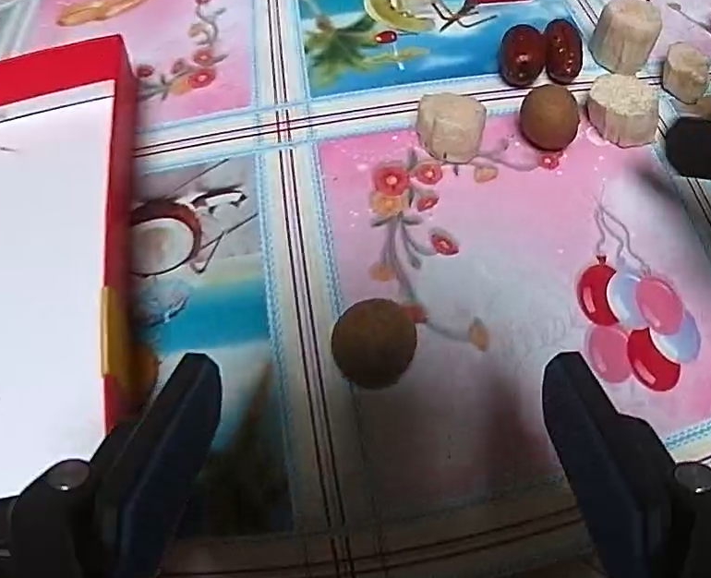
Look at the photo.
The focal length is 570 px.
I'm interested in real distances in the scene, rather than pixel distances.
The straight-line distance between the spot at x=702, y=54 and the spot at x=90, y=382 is 251mm.
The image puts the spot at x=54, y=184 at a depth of 182mm.
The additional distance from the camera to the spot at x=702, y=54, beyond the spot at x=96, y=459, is 103mm.
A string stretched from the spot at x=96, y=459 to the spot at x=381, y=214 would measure 117mm.
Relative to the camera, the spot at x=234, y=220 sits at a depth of 177mm.
